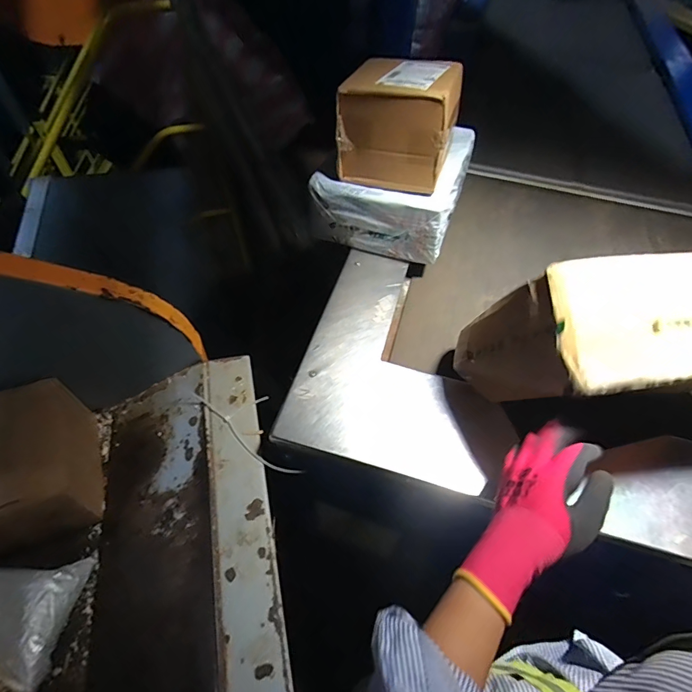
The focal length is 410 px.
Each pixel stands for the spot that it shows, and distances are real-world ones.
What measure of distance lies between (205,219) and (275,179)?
1.123 feet

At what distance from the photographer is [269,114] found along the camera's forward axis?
6.087 feet

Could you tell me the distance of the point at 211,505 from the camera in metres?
0.507

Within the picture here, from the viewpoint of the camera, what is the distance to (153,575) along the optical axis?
487mm

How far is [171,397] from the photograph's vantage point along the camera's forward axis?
0.623 m

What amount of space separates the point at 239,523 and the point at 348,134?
1.845 feet

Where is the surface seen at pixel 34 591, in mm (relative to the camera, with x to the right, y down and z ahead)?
(-364, 286, 483)

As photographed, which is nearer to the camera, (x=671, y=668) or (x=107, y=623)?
(x=671, y=668)

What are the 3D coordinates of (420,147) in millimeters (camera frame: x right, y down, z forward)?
(108, -289, 601)

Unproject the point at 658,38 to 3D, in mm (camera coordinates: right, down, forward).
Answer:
(1125, -1106, 1485)

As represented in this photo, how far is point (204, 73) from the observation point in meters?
1.243

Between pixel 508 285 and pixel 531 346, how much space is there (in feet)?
1.149

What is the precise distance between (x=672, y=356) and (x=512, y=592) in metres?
0.265

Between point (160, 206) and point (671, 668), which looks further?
point (160, 206)

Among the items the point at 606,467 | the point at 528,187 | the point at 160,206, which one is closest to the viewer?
the point at 606,467

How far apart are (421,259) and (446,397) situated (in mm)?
260

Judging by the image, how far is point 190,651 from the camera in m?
0.423

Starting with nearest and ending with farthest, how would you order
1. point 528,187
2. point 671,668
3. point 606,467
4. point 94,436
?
point 671,668
point 606,467
point 94,436
point 528,187

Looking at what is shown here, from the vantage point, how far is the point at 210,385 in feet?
2.000

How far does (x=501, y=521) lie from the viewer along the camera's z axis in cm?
35.7

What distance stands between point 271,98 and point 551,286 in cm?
181.5

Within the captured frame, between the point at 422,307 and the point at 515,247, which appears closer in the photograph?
the point at 422,307

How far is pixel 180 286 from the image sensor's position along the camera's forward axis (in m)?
1.588
